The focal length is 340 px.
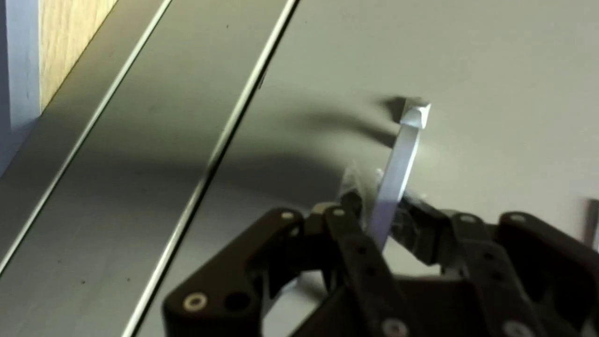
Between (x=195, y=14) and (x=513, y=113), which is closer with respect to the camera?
(x=513, y=113)

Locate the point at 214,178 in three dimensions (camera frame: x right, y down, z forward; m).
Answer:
(-0.048, 0.005, 0.189)

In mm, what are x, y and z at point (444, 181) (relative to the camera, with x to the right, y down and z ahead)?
(71, 6, 171)

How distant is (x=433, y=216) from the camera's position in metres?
0.12

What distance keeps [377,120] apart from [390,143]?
15 mm

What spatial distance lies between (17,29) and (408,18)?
0.23 m

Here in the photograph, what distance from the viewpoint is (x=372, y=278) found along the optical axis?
0.280 ft

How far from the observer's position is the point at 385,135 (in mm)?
183

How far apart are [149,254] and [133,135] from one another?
0.238ft

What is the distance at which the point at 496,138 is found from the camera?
0.575 ft

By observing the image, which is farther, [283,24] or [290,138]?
[283,24]

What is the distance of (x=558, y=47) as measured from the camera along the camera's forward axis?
0.19 m

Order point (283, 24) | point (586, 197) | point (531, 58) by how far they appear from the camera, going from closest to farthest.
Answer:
point (586, 197)
point (531, 58)
point (283, 24)

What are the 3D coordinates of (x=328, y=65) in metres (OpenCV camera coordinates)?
(0.016, -0.061, 0.202)

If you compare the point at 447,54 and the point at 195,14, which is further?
the point at 195,14

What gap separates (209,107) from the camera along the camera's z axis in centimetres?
20.3

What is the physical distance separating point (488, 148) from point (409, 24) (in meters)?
0.09

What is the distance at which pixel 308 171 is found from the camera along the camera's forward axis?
0.598 ft

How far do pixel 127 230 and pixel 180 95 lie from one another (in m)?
0.08

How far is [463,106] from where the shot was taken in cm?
18.3

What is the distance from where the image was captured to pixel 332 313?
0.273 feet

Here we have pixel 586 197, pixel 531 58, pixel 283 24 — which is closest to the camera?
pixel 586 197

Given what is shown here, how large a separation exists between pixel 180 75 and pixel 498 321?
20.4 cm
